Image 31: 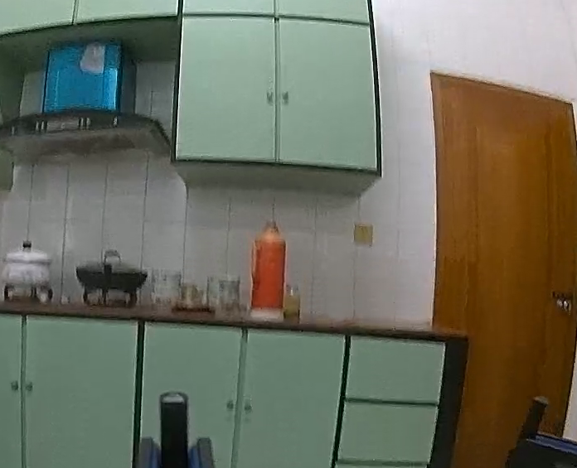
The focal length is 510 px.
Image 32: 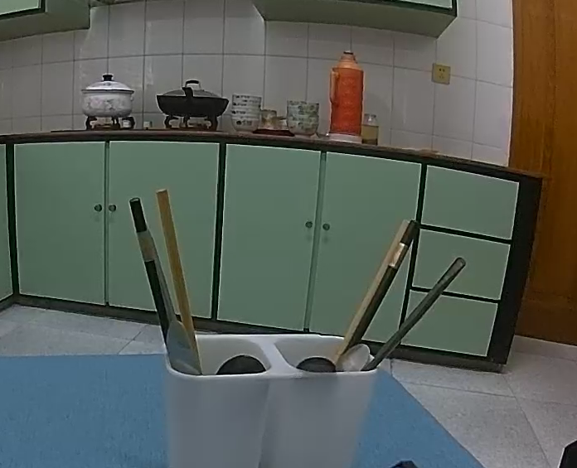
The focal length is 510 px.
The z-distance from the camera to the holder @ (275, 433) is 0.3 meters.
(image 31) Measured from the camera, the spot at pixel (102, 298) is 1.9 meters away.
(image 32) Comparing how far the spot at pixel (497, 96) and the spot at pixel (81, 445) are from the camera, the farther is the spot at pixel (497, 96).
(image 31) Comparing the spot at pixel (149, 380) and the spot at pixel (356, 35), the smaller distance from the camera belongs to the spot at pixel (149, 380).
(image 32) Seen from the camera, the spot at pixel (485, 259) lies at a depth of 1.8 meters.
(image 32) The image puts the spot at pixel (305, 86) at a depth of 2.2 meters.
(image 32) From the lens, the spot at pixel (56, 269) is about 2.0 meters away.
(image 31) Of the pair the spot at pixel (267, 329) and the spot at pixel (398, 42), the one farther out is the spot at pixel (398, 42).
